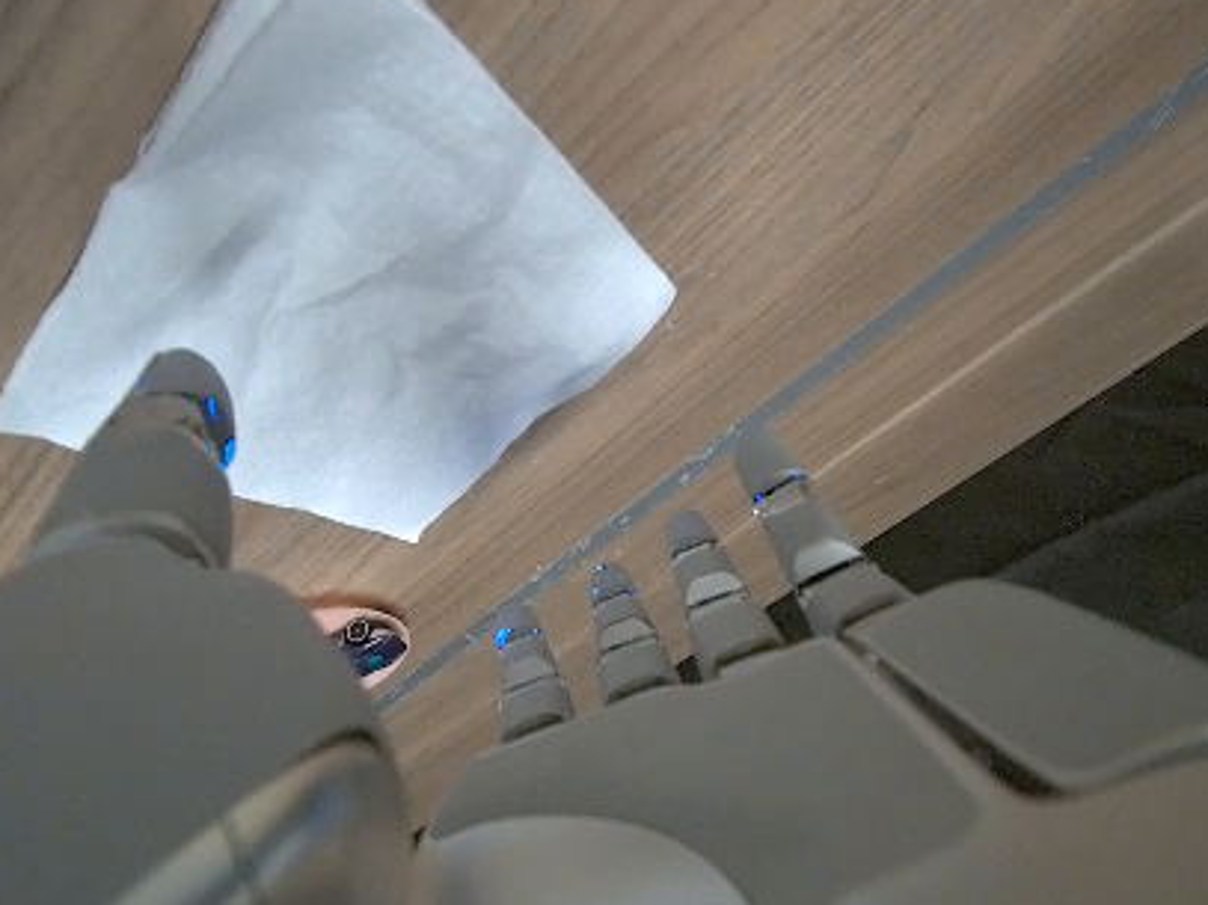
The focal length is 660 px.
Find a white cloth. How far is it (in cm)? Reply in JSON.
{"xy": [354, 238], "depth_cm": 17.2}
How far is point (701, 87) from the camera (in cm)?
18.0
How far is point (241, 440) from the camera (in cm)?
21.2
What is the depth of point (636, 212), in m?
0.202
